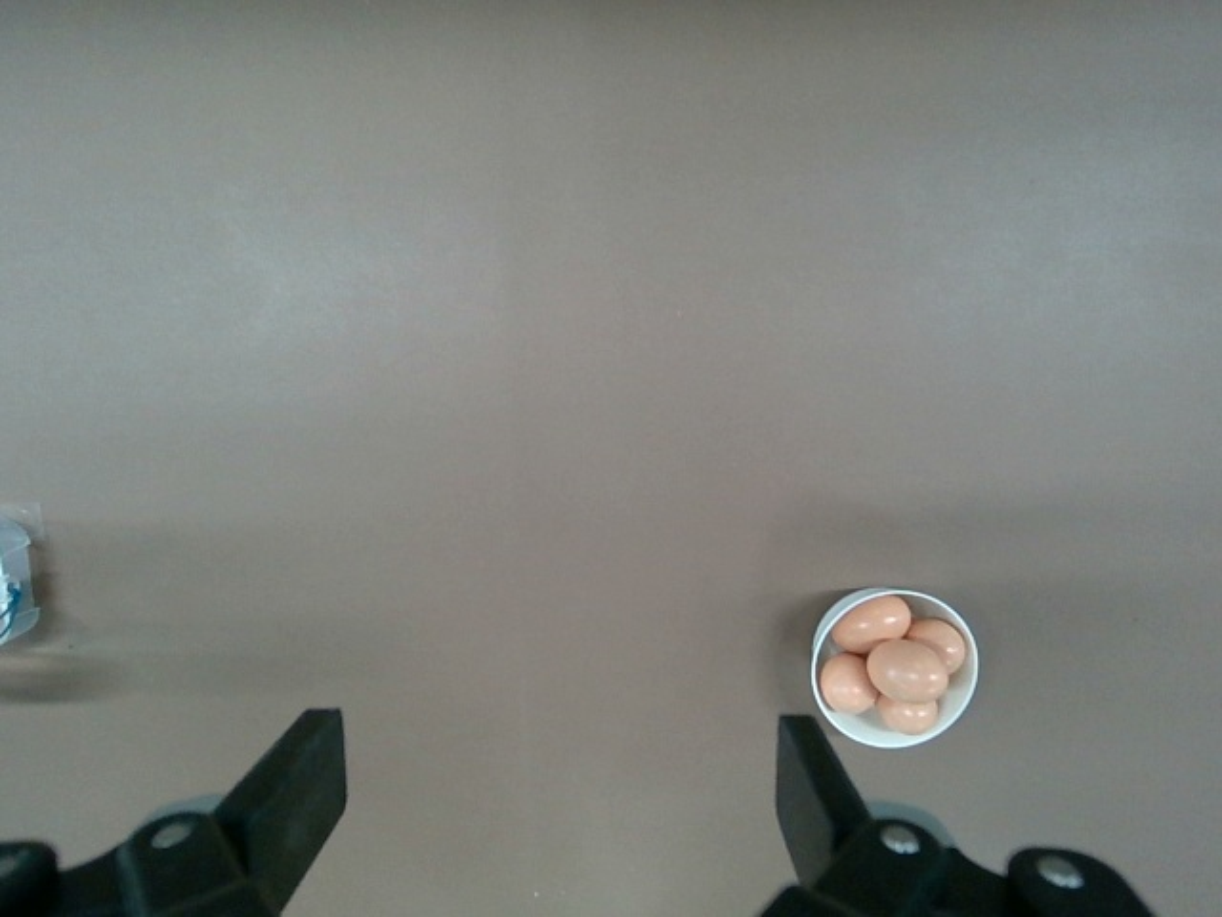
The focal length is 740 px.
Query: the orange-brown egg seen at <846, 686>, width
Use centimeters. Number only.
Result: 3.4
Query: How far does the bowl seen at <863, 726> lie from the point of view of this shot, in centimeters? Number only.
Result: 53.9
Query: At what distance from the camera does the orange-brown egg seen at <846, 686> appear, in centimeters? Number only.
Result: 52.7
